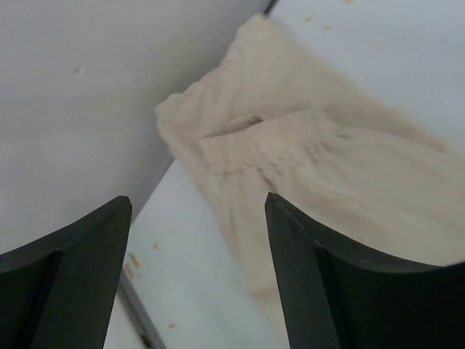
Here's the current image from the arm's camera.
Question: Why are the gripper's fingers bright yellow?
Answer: The gripper's fingers aren't yellow; they are black.

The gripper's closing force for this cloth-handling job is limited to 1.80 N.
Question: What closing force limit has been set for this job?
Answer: 1.80 N

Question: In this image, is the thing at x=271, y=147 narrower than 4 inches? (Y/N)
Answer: Y.

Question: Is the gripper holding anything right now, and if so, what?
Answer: Nothing that can be seen

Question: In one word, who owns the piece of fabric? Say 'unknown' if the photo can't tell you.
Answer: Unknown

